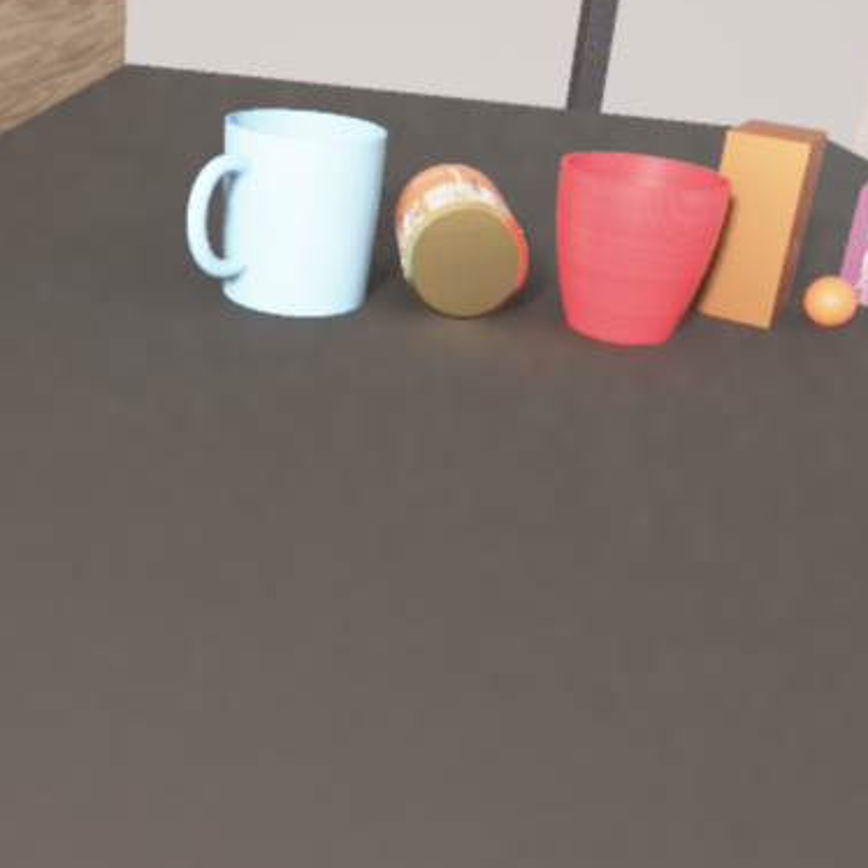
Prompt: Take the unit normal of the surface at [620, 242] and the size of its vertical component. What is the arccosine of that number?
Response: approximately 83 degrees

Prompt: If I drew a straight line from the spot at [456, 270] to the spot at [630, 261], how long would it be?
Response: approximately 101 mm

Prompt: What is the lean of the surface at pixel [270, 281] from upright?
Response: approximately 4 degrees

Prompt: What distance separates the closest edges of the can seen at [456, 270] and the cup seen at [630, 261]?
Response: approximately 21 mm

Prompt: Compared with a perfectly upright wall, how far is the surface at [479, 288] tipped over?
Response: approximately 0 degrees

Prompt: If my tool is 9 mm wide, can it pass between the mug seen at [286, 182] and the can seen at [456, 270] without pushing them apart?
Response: yes

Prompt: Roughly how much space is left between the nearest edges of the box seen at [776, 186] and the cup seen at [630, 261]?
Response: approximately 24 mm

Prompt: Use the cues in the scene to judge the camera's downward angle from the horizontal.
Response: approximately 24 degrees

